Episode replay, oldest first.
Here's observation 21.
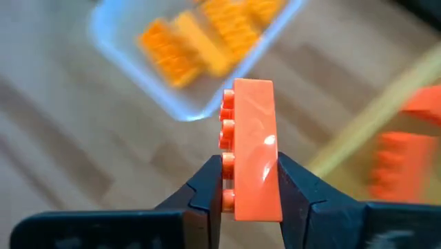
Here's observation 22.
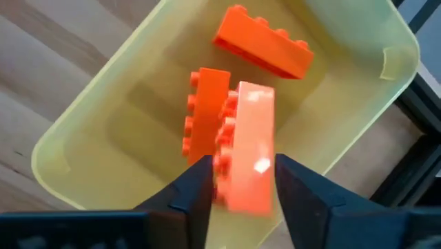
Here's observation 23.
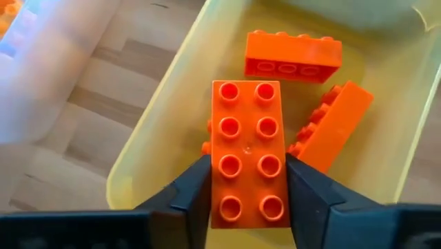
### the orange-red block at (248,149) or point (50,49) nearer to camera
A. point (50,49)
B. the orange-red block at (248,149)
B

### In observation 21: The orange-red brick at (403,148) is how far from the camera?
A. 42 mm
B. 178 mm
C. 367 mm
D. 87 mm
B

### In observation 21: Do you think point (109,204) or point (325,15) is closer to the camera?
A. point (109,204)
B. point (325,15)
B

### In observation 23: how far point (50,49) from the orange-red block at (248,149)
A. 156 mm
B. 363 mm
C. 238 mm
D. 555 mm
A

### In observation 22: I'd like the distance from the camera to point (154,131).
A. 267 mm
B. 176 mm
B

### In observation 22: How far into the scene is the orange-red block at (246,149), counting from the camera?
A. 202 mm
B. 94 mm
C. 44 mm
B

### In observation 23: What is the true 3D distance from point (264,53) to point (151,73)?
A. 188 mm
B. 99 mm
B

